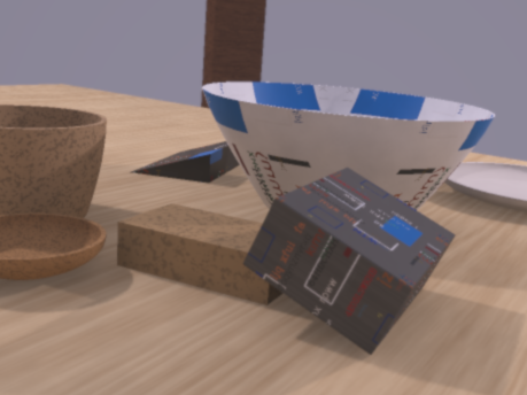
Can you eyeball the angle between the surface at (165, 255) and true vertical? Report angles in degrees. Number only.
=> 0
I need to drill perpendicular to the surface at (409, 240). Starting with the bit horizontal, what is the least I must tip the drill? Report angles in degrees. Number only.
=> 68
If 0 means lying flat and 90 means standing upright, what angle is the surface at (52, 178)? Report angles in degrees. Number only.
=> 80
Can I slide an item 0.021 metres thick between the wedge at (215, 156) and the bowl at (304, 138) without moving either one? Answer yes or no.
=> Yes.
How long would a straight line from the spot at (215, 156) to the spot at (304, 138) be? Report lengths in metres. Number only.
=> 0.184
